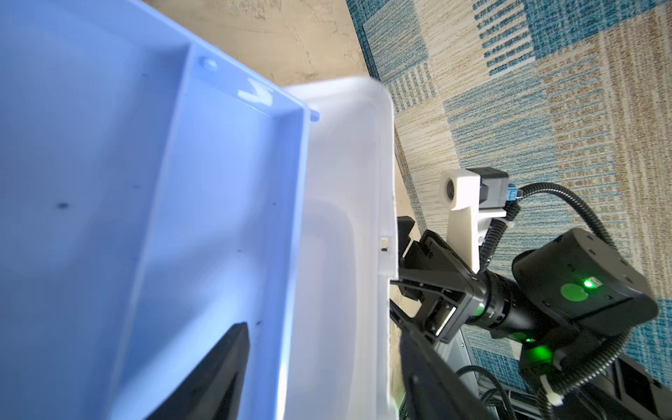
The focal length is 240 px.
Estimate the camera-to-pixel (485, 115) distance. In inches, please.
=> 17in
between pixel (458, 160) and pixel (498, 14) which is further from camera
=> pixel (458, 160)
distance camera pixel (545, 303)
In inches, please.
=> 8in
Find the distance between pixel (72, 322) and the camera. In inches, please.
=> 4in
